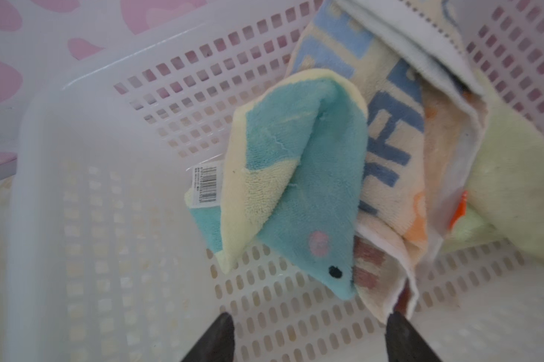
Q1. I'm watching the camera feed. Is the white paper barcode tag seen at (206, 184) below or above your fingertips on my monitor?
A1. above

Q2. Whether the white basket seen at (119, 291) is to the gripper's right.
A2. no

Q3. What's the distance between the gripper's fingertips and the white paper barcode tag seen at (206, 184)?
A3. 11.8cm

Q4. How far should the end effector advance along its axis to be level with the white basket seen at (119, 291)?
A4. 4.4cm

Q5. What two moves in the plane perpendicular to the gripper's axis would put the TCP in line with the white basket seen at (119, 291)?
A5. left 10.9cm / down 3.0cm

